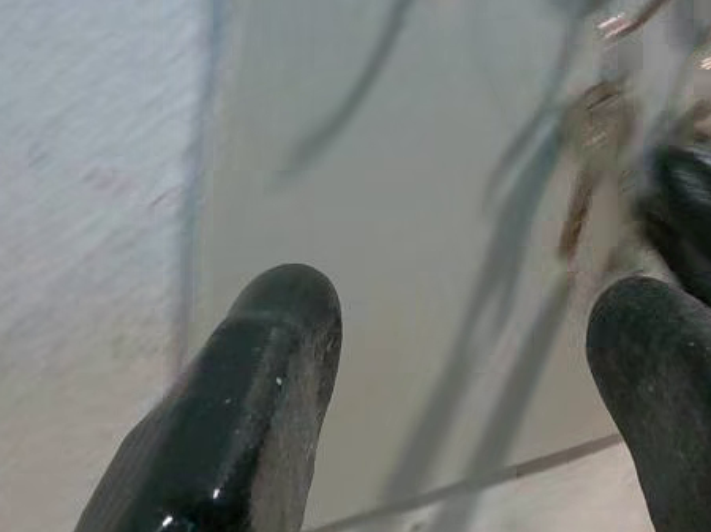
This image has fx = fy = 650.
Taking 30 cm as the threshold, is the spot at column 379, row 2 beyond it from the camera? No.
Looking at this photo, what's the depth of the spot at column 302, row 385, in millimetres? ~79 mm.
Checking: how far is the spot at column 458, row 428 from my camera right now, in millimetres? ~223 mm.
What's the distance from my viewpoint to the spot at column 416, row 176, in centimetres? ~17.2 cm.
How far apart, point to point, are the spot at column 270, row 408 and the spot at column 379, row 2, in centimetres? ~11.2 cm.
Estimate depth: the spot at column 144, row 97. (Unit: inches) ~5.3 in.
